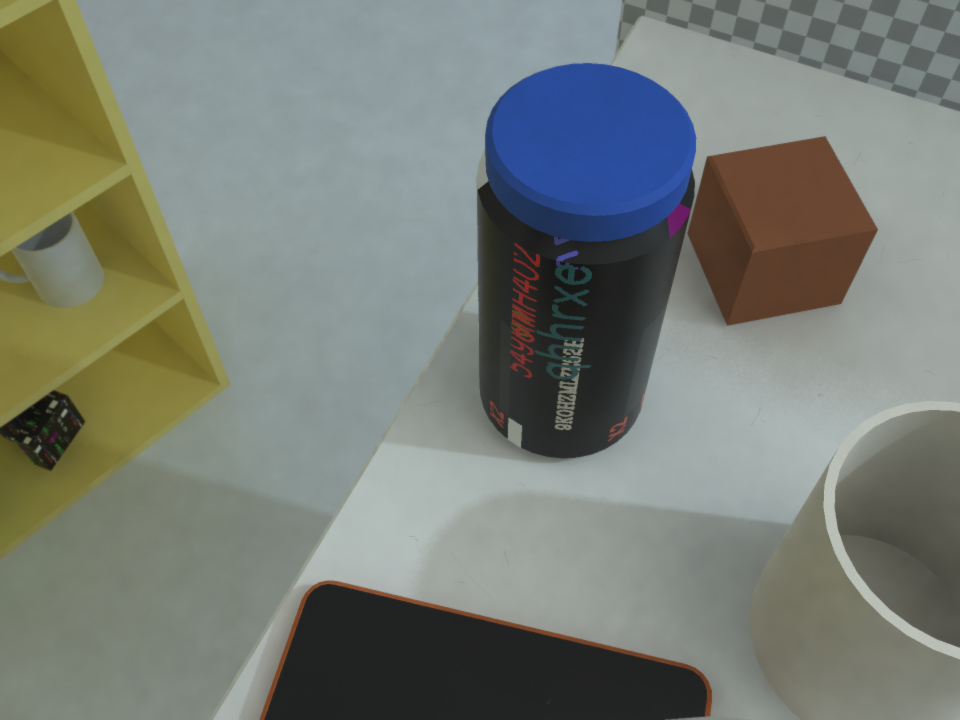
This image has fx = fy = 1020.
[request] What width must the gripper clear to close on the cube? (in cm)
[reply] 7.6
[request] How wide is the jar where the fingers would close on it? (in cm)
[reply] 6.2
